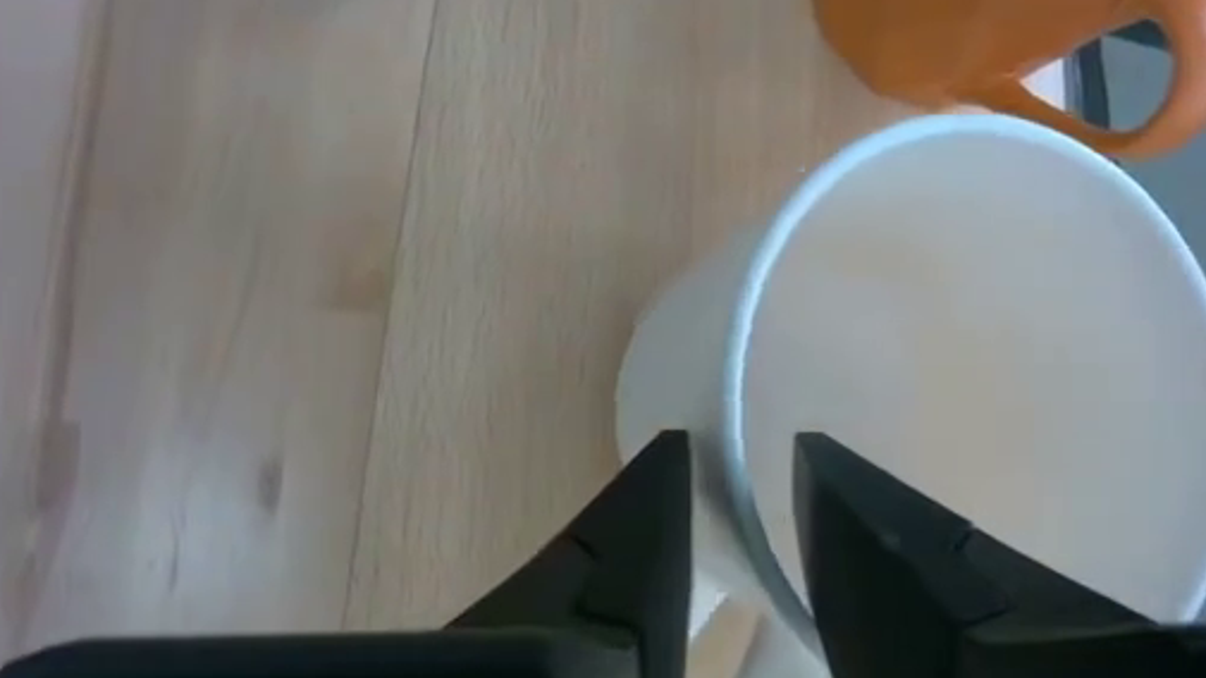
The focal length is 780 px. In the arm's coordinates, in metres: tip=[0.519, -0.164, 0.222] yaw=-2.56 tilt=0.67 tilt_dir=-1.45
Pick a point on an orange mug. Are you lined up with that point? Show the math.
Orange mug: pixel (1004, 1)
Going straight down, the gripper lands at: (533, 492)
Gap right in the image ≈ 0.070 m
Gap up in the image ≈ 0.103 m
Image right, in the arm's axes = (cos(yaw), sin(yaw)) = (cos(-2.56), sin(-2.56)) = (-0.836, -0.549)
Image up, in the arm's axes = (-sin(yaw), cos(yaw)) = (0.549, -0.836)
Move = gap right · image right + gap up · image up = 0.070 · (-0.836, -0.549) + 0.103 · (0.549, -0.836) = (-0.002, -0.125) m
New position = tip + move = (0.519, -0.164) + (-0.002, -0.125) = (0.517, -0.289) m
Length of the move = √((-0.002)² + (-0.125)²) = 0.125 m
Lined up (within 0.02 m)? 0.125 ≥ 0.02, so no
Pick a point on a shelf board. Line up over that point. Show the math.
Shelf board: pixel (240, 263)
Going straight down, the gripper lands at: (533, 492)
Gap right in the image ≈ -0.116 m
Gap up in the image ≈ 0.084 m
Image right, in the arm's axes = (cos(yaw), sin(yaw)) = (cos(-2.56), sin(-2.56)) = (-0.836, -0.549)
Image up, in the arm's axes = (-sin(yaw), cos(yaw)) = (0.549, -0.836)
Move = gap right · image right + gap up · image up = -0.116 · (-0.836, -0.549) + 0.084 · (0.549, -0.836) = (0.143, -0.007) m
New position = tip + move = (0.519, -0.164) + (0.143, -0.007) = (0.662, -0.171) m
Length of the move = √(0.143² + (-0.007)²) = 0.143 m
Lined up already (within 0.02 m)? 0.143 ≥ 0.02, so no
